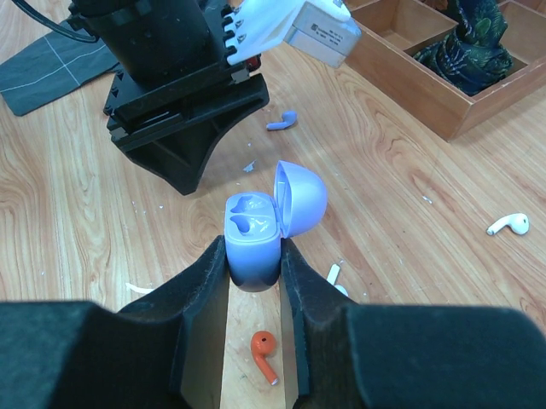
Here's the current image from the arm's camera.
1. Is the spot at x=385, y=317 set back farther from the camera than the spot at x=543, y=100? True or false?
false
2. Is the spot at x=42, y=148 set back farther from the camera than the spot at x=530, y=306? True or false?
true
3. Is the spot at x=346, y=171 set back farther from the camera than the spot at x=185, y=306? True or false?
true
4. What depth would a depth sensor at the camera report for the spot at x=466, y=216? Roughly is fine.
The camera sees the spot at x=466, y=216 at a depth of 28cm.
